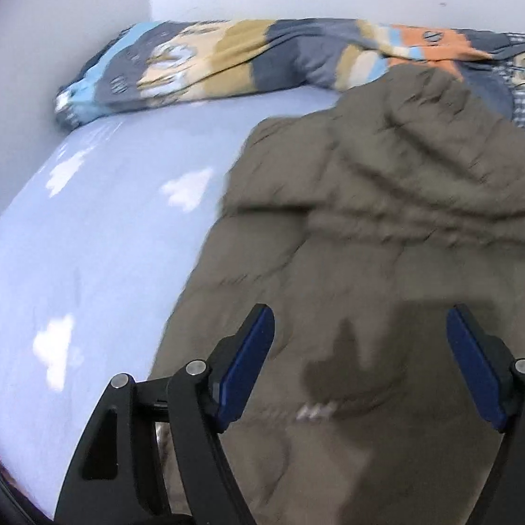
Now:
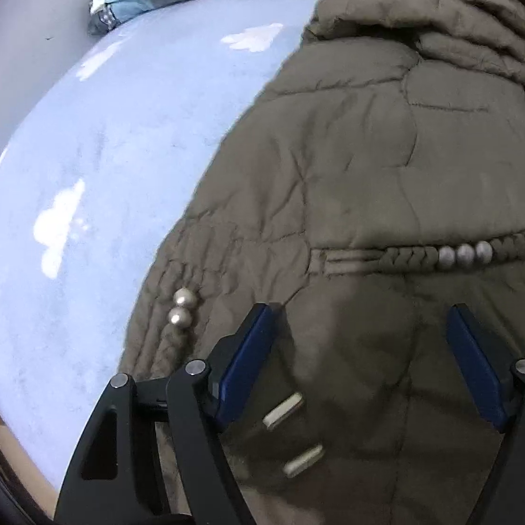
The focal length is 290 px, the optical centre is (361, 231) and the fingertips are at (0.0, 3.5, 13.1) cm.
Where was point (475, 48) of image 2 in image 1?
[352, 220]
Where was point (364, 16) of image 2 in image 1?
[258, 200]
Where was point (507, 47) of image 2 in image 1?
[381, 214]
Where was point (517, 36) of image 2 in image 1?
[392, 198]
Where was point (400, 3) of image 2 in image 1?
[286, 188]
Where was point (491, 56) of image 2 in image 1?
[366, 224]
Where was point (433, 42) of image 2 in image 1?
[317, 219]
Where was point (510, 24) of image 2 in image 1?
[387, 187]
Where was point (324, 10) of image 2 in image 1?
[231, 187]
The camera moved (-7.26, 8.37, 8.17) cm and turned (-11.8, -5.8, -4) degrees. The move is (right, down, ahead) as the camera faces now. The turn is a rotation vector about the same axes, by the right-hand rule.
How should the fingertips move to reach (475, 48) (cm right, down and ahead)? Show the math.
In image 1: (352, 220)
Lens distortion: too large to triangulate
Estimated depth ≈ 18.6 cm
Right of the camera ≈ 9.2 cm
Down from the camera ≈ -14.7 cm
From the fingertips = (right, down, depth) − fingertips = (9.2, -14.7, 18.6) − (0.0, 3.5, 13.1) = (9.2, -18.2, 5.5) cm
Between the fingers? no
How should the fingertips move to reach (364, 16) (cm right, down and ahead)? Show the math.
In image 1: (258, 200)
Lens distortion: too large to triangulate
Estimated depth ≈ 18.8 cm
Right of the camera ≈ 0.3 cm
Down from the camera ≈ -17.5 cm
From the fingertips = (right, down, depth) − fingertips = (0.3, -17.5, 18.8) − (0.0, 3.5, 13.1) = (0.3, -21.0, 5.7) cm
Between the fingers? no
